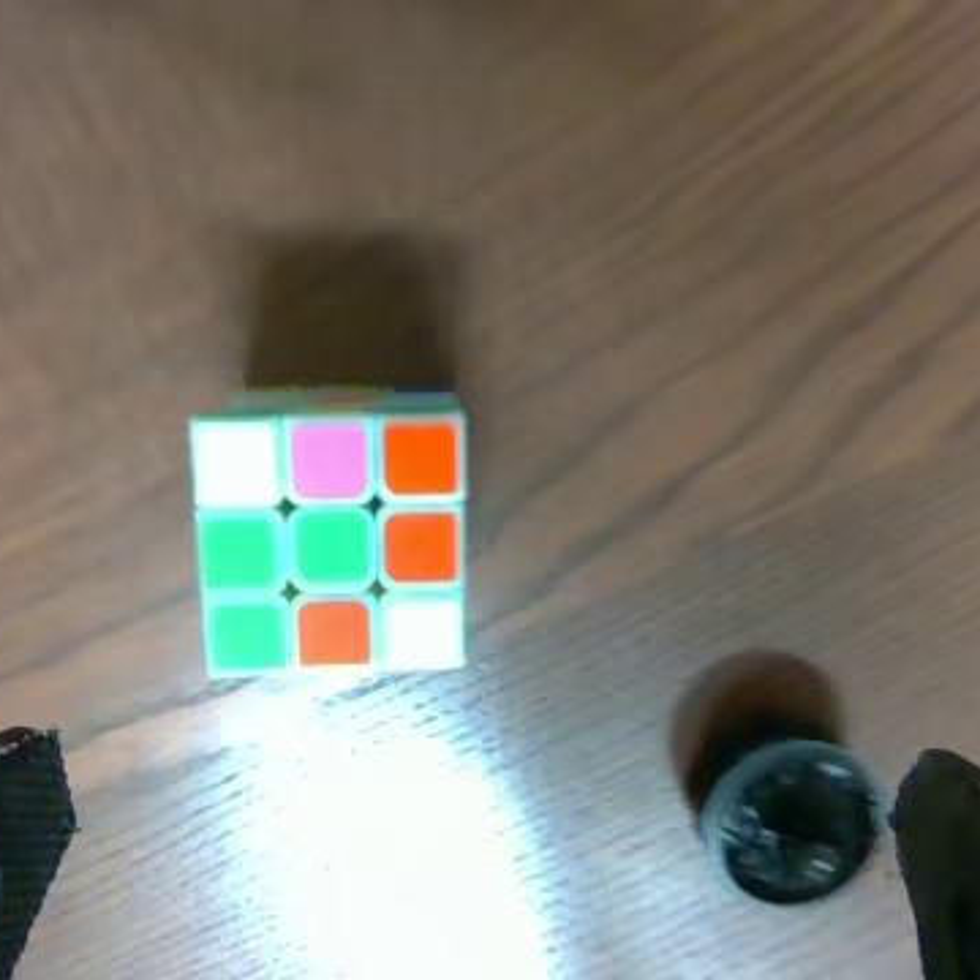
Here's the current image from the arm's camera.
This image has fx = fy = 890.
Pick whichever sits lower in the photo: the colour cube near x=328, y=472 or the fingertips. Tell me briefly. The fingertips are lower in the photo.
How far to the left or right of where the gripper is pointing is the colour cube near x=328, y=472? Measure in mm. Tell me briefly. Something like 30 millimeters to the left.
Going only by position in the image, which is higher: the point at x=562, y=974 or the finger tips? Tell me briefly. The finger tips are higher in the image.
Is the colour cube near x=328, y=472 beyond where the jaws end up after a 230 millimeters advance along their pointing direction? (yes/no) no
